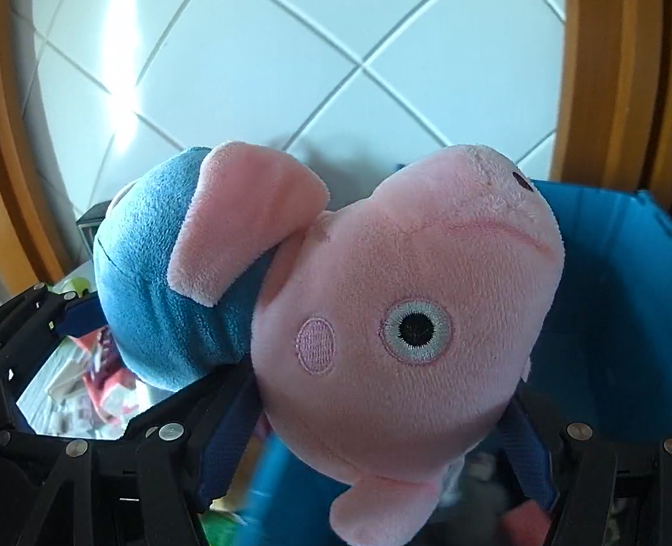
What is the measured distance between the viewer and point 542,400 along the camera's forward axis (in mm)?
81

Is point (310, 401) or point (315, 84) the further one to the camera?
point (315, 84)

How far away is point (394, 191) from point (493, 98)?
67.6cm

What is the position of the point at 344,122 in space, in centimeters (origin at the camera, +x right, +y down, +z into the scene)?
(1.1, -29.5, 65.6)

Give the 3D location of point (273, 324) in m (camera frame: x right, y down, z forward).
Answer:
(-0.017, 0.014, 0.094)

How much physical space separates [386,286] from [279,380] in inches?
1.56

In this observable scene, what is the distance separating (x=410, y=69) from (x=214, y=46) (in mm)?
385

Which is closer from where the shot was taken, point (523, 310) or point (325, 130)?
point (523, 310)

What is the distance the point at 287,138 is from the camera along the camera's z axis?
67.8cm

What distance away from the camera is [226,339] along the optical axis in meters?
0.103

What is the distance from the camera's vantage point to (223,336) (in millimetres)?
102

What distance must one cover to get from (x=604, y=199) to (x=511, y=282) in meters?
0.445

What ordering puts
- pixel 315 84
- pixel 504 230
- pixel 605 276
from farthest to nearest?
1. pixel 315 84
2. pixel 605 276
3. pixel 504 230

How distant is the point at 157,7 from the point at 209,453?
0.786 metres

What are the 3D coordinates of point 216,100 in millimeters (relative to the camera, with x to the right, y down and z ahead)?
(-249, -340, 629)

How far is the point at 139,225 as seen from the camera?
0.099m

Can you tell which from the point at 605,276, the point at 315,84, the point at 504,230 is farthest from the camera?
the point at 315,84

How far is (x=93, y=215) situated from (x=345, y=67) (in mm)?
694

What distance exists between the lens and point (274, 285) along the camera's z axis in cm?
9.6

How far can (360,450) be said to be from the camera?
0.087 m

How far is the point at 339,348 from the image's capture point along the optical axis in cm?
8.5

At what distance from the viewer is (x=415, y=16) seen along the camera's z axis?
51.7cm

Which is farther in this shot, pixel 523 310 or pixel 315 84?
pixel 315 84
